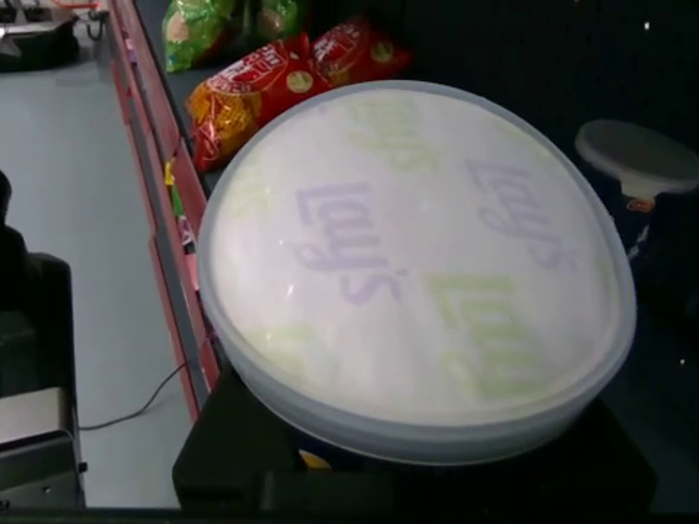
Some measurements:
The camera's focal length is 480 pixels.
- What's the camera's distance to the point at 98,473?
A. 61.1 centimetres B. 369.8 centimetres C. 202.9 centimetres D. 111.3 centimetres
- D.
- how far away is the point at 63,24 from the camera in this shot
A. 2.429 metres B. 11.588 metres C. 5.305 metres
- A.
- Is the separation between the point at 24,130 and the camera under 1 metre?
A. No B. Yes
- A.
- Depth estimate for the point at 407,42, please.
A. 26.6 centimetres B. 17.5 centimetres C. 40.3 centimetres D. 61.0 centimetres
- D.
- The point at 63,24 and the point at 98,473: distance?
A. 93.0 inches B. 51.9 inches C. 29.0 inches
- A.
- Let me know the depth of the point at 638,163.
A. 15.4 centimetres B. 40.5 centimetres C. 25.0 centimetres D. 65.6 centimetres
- C.
